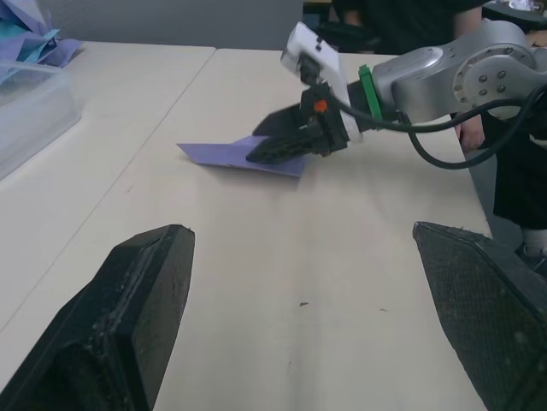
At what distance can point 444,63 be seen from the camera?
26.0 cm

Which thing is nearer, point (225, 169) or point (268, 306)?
point (268, 306)

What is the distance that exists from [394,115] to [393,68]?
0.125 feet

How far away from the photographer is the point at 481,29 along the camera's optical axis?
255 millimetres

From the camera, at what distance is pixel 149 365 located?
2.51 inches

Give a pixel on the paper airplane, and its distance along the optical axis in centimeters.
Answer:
(224, 154), 35.2 centimeters

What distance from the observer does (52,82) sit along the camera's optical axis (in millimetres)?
401

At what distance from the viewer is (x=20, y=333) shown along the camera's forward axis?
239 millimetres

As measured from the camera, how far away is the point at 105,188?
348 millimetres

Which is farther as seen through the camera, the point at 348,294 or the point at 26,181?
the point at 26,181

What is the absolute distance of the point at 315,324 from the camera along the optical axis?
0.787 ft

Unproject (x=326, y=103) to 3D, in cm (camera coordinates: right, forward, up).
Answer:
(4.4, 27.9, 8.4)

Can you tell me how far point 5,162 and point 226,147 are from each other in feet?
0.81

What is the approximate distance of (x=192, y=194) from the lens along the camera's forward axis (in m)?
0.34

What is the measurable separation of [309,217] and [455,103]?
15.3 cm

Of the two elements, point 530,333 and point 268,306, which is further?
point 268,306

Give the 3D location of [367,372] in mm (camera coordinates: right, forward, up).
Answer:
(61, 216, -109)
